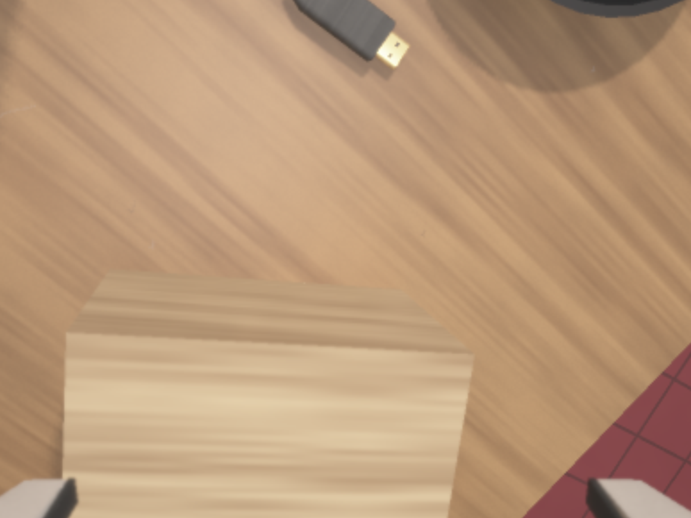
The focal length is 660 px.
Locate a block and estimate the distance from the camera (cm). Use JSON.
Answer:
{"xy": [259, 415], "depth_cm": 14.4}

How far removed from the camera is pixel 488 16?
0.649 ft

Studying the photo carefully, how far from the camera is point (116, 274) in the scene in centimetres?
18.5

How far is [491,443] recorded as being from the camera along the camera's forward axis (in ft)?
0.746

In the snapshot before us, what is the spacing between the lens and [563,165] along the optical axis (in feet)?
0.695

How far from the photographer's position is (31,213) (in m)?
0.183

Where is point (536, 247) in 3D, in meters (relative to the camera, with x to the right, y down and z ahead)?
(0.061, -0.004, 0.216)

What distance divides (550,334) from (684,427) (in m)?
0.067

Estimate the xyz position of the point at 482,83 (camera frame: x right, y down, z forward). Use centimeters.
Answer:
(4.1, -5.3, 20.1)

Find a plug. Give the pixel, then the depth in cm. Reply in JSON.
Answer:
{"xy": [347, 15], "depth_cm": 18.3}

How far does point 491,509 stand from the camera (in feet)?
0.764

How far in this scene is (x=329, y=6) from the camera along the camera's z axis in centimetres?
18.2

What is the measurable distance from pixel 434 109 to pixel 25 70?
11.6cm

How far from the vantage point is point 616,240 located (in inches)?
8.69
